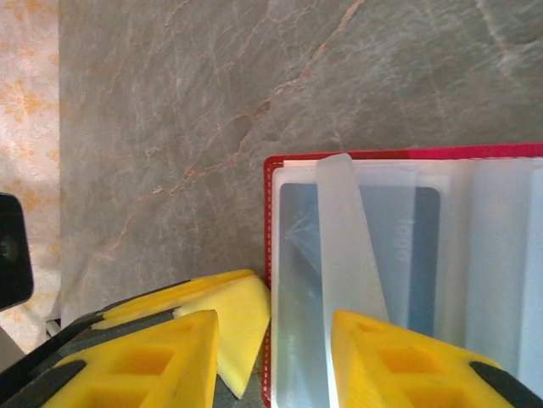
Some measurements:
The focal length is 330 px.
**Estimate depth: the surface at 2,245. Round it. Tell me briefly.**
13cm.

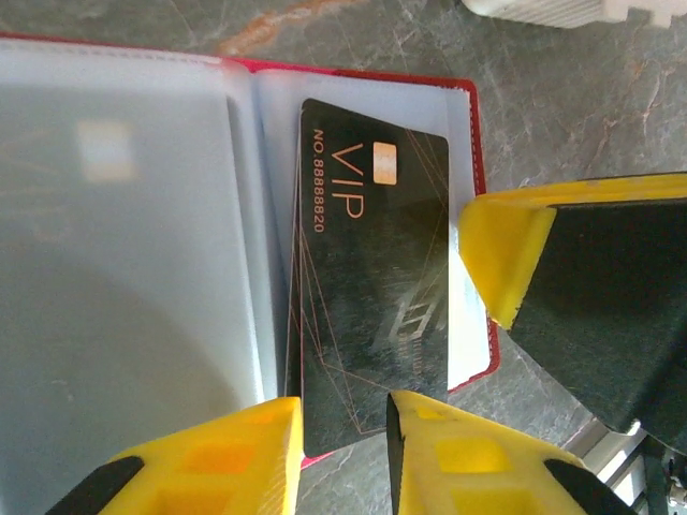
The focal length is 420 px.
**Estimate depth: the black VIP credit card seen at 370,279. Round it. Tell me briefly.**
11cm.

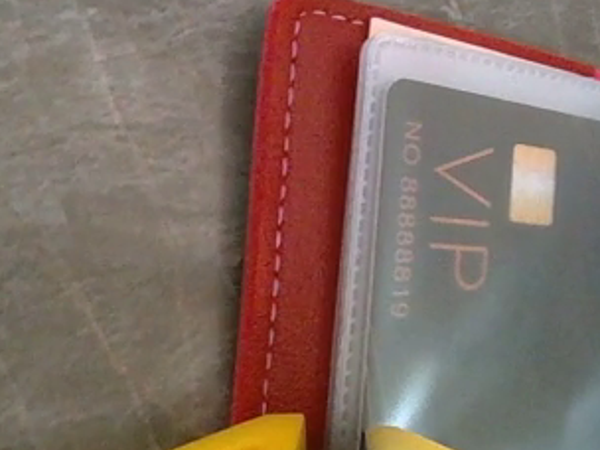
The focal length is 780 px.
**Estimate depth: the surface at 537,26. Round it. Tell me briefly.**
13cm.

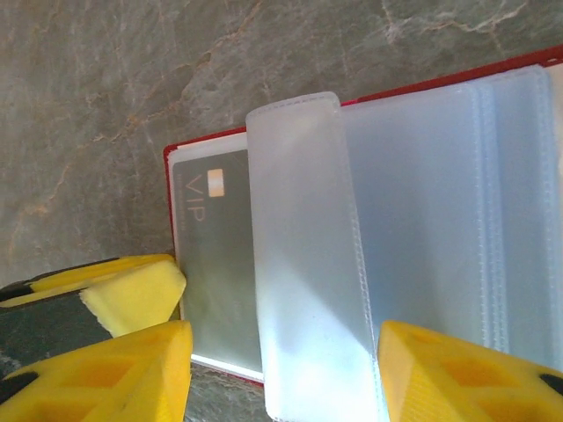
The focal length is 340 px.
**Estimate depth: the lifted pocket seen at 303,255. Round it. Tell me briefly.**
9cm.

